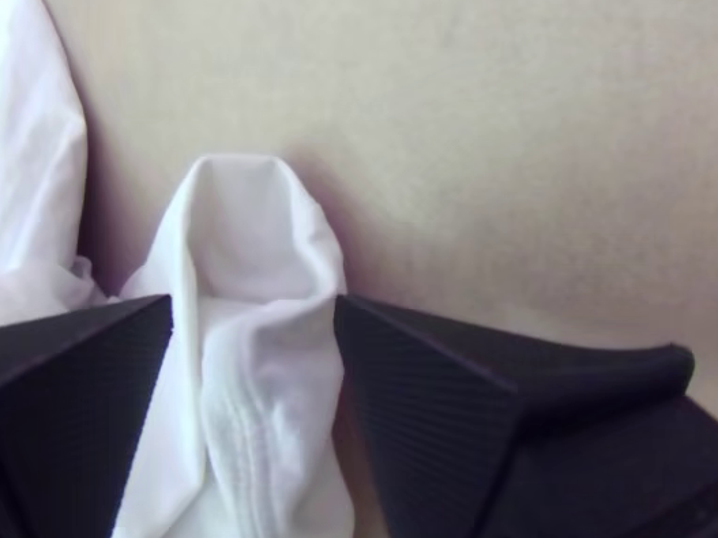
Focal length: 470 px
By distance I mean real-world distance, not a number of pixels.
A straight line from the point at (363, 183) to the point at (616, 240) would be 78 mm long.
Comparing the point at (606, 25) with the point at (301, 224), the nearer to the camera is the point at (606, 25).
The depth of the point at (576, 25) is 98 mm.
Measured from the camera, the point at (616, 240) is 107 mm away.
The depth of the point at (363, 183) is 144 mm.
